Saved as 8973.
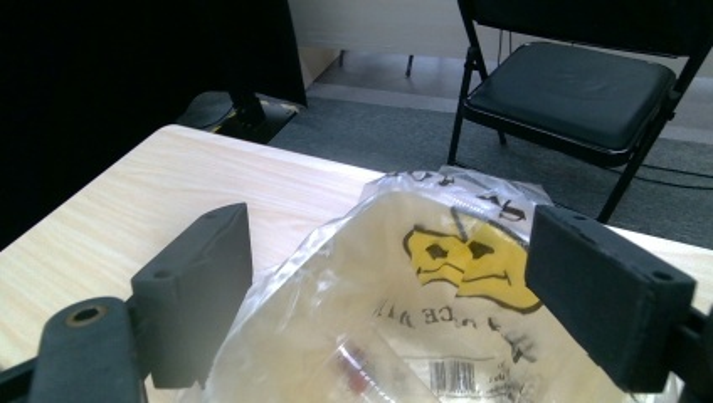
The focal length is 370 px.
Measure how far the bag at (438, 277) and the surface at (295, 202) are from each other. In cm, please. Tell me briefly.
24.6 centimetres or so.

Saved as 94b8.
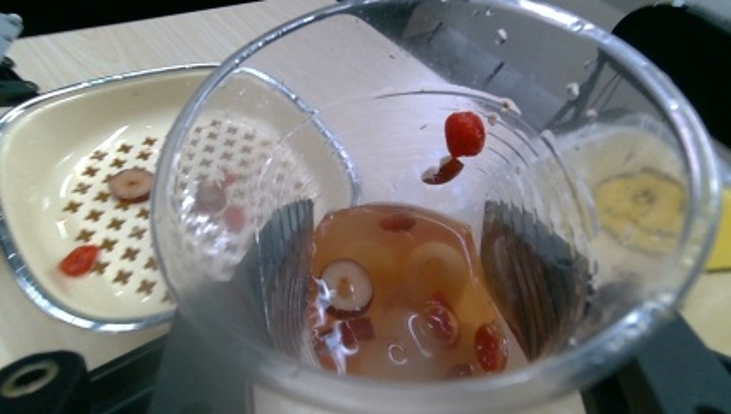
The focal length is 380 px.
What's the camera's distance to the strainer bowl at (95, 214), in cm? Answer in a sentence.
It's about 28.6 centimetres away.

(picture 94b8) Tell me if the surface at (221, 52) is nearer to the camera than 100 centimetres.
yep

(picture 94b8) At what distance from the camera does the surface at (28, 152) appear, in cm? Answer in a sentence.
The surface at (28, 152) sits about 27.3 centimetres away.

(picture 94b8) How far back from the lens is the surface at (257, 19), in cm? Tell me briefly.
Depth: 52.2 centimetres.

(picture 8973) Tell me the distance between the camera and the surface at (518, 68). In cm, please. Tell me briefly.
About 101.8 centimetres from the camera.

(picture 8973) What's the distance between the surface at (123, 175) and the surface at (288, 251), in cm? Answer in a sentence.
They're about 31.8 centimetres apart.

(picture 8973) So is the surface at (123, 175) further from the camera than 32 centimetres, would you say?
yep

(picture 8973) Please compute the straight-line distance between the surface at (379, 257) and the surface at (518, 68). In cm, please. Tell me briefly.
97.8 centimetres

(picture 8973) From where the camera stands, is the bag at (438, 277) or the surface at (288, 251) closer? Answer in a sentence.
I'd say the bag at (438, 277).

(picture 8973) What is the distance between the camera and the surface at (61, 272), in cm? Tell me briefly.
Maybe 42.4 centimetres.

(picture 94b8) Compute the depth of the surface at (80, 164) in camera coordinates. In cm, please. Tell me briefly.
Looks like 30.7 centimetres.

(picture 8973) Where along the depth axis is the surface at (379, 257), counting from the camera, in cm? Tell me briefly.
Roughly 24.7 centimetres.

